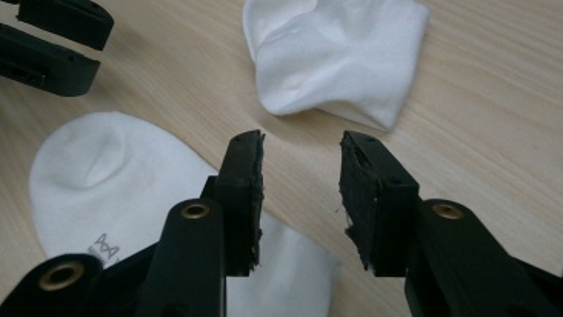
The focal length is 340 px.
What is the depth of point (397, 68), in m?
0.168
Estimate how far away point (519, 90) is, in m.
0.173
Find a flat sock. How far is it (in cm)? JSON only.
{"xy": [109, 176], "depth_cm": 16.9}
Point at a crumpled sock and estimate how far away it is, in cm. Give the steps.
Pixel: (340, 48)
Opposite edges: (243, 28), (418, 55)
Apparent span = sqrt((418 - 243)**2 + (55 - 28)**2) = 177 px
Real span ~ 9.4 cm
Depth = focal length * real span / apparent span = 340 * 9.4 / 177 = 18.1 cm
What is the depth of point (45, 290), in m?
0.052
